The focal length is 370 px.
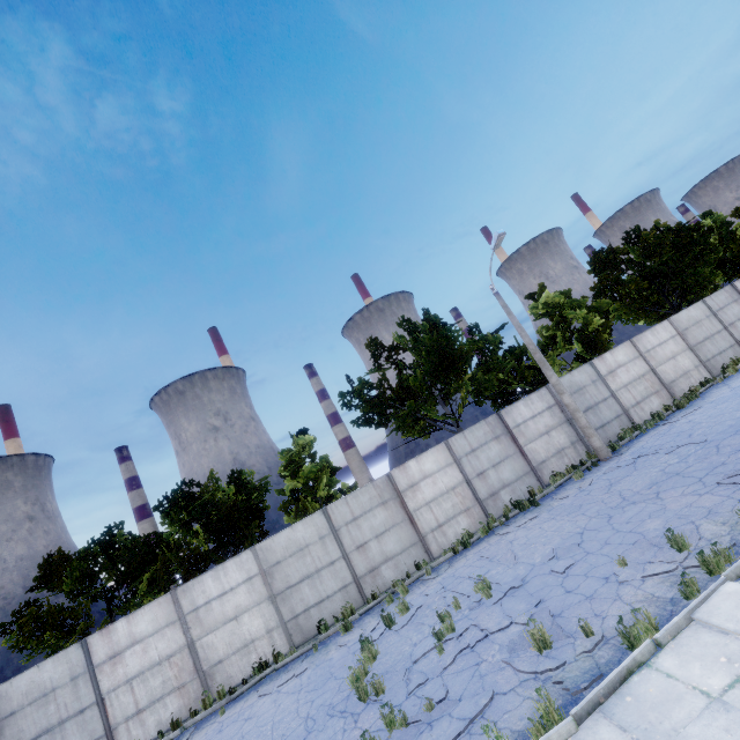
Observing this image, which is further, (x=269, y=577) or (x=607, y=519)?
(x=269, y=577)

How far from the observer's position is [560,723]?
4.88 metres

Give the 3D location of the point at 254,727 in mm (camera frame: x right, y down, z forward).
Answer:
(-2857, 8886, 9188)

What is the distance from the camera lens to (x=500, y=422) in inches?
656

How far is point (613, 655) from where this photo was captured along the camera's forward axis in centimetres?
568

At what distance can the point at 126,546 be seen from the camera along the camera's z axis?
16031mm

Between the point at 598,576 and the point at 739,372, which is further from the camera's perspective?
the point at 739,372

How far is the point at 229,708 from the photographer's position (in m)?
11.1

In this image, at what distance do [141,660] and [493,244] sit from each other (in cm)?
2013

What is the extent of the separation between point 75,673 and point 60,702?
2.56ft

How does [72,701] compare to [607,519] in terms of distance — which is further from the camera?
[72,701]

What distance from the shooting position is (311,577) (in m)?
13.6

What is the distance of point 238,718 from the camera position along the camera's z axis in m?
10.1

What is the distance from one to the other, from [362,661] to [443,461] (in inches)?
324

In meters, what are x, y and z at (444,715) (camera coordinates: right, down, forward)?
(1.27, 5.88, 6.30)

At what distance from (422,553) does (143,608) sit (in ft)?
32.9

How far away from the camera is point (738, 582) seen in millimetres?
5781

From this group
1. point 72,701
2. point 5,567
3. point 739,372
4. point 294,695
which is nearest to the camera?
point 294,695

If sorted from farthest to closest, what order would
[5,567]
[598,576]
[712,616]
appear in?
[5,567] > [598,576] > [712,616]

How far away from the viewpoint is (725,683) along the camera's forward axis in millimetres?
4430

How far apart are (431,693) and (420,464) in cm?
893

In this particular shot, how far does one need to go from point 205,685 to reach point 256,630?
6.81 feet

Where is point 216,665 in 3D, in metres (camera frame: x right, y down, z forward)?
(-5.16, 9.96, 12.47)
